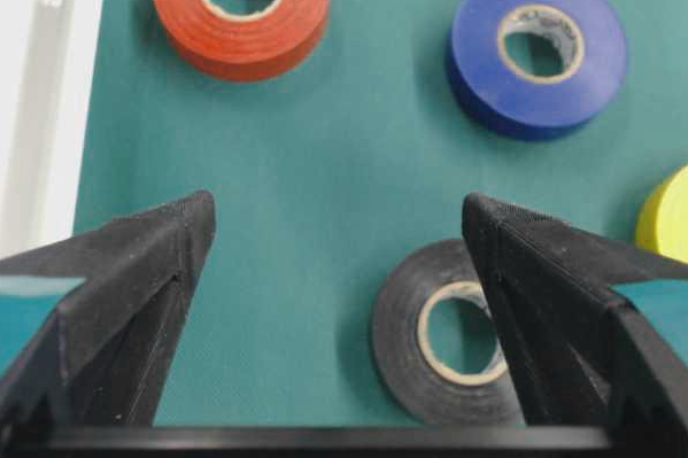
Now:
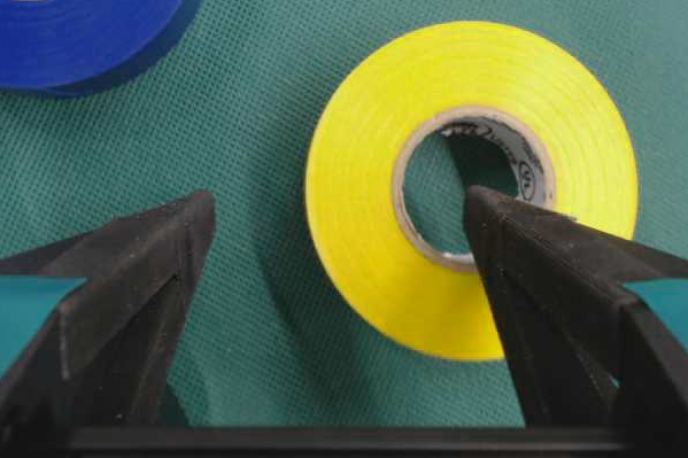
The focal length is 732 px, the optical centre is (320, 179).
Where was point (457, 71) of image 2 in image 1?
out of view
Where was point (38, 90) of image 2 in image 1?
[522, 125]
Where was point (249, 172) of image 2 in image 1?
[607, 208]
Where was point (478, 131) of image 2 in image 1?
out of view
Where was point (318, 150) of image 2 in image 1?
[668, 197]
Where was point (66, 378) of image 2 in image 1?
on the gripper
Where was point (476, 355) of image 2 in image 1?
out of view
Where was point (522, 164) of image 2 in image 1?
out of view
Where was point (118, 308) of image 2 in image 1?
on the gripper
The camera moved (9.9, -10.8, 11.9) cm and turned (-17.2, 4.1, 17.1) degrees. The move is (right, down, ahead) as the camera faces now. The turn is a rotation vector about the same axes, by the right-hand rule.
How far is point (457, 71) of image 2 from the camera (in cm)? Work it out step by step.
Match in image 1: out of view, so can't triangulate
Estimated depth ≈ 16.0 cm
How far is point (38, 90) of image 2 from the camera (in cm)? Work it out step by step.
Match in image 1: (522, 125)
Lens distortion: small
With the camera's turn undone = (522, 125) rotated by (17.2, -4.1, -17.1) degrees = (421, -157)
Parallax in x = 421 - 38 = 383 px
Pixels from centre = 421 - 320 = 101 px
Depth = (focal length · move right - pixels from centre · move ahead) / parallax = (732 · 9.9 - 101 · 11.9) / 383 = (7246.8 - 1201.9) / 383 = 6044.9 / 383 = 15.8 cm
